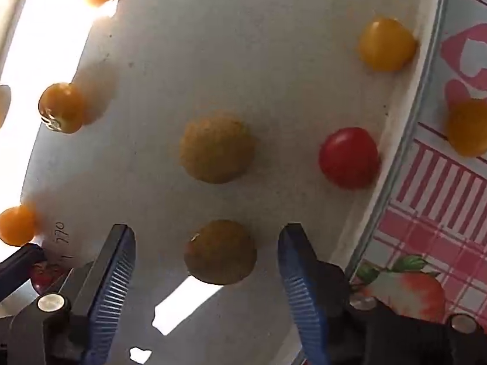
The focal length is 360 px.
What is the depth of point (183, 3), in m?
0.15
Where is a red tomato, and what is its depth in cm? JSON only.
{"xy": [348, 159], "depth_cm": 11.4}
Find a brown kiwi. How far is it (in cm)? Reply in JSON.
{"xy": [221, 251], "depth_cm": 12.6}
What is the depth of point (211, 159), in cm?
12.3
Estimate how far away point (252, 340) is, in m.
0.14
